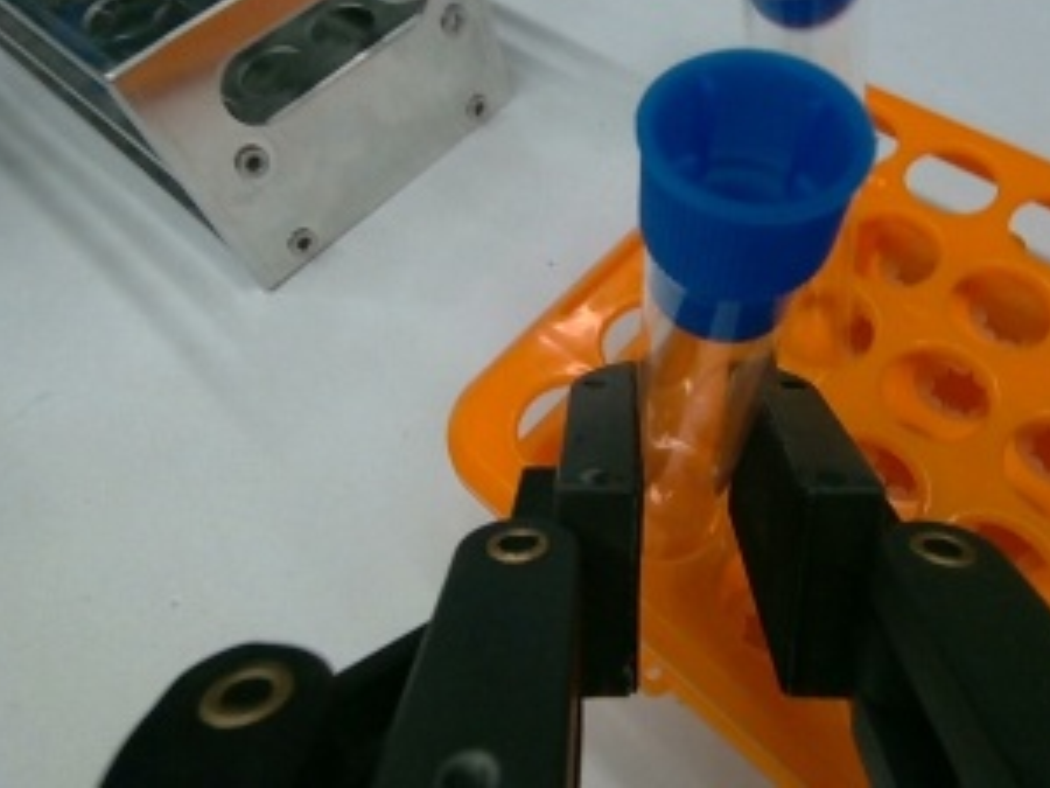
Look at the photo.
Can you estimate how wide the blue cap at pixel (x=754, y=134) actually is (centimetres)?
Roughly 1.4 cm.
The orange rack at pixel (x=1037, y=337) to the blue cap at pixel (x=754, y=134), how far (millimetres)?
Around 102 mm.
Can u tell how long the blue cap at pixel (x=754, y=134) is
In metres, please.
I'd say 0.021 m.
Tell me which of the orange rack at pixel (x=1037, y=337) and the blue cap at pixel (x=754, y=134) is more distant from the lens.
My answer is the orange rack.
